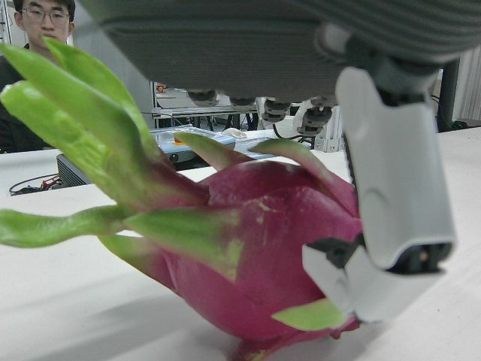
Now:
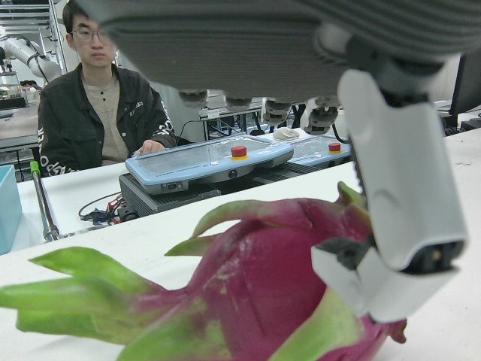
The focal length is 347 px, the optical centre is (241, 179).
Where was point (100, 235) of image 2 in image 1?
[28, 198]
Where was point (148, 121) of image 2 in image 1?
hidden
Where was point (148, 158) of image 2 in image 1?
hidden
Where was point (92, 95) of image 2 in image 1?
hidden
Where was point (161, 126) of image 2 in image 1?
hidden
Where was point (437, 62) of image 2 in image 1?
on the gripper
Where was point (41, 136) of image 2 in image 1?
out of view
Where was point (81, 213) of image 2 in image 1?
[12, 190]
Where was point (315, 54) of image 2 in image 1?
on the gripper
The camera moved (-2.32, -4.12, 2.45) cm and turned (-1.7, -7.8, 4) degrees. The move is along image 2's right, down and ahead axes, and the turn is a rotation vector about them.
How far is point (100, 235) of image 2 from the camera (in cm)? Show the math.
In image 1: (28, 198)
Lens distortion: small
Corrected for the turn = (28, 198) rotated by (1.7, 7.8, -4) degrees = (90, 199)
Parallax in y = 199 - 235 = -36 px
Pixels from centre = 199 - 179 = 20 px
Depth = (focal length * move down - pixels from centre * move ahead) / parallax = (347 * (-4.12) - 20 * 2.45) / (-36) = (-1429.64 - 49) / (-36) = -1478.64 / (-36) = 41.1 cm
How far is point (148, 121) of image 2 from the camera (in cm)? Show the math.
In image 1: hidden, so can't triangulate
Depth by eye ≈ 139.8 cm
